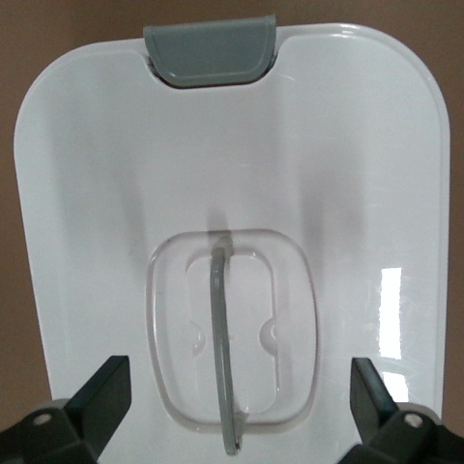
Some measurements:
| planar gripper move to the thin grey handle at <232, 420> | 0.8 cm left and 4.6 cm down. |
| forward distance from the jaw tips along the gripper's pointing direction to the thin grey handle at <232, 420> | 4.3 cm. |
